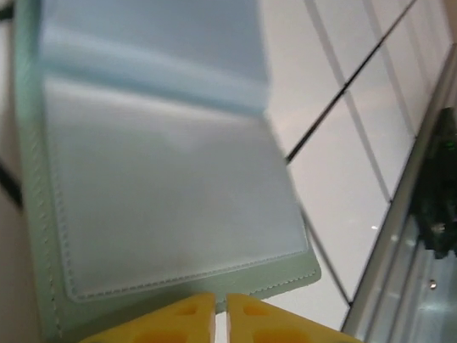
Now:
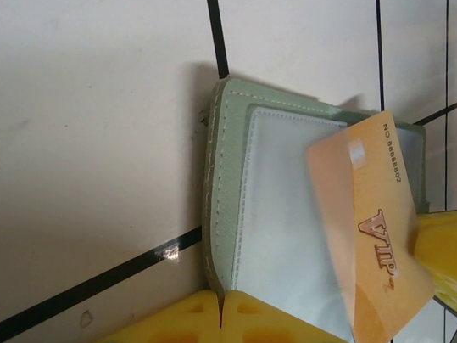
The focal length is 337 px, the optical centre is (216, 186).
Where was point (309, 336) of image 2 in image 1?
on the gripper
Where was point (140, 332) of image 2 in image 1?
on the gripper
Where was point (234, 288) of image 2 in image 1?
moved
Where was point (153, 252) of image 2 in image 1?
moved
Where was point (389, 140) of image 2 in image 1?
out of view
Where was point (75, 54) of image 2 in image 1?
out of view
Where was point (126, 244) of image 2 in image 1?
out of view
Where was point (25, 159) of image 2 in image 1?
out of view
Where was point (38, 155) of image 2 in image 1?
out of view
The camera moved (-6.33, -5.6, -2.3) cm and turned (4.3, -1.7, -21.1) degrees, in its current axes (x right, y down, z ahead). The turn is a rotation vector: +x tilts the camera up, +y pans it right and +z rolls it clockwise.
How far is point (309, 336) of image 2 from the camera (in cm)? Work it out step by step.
Match in image 1: it moves with the camera, so can't triangulate
Depth by eye ≈ 6.7 cm
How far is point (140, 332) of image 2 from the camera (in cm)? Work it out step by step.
Match in image 1: it moves with the camera, so can't triangulate
Depth by eye ≈ 6.9 cm
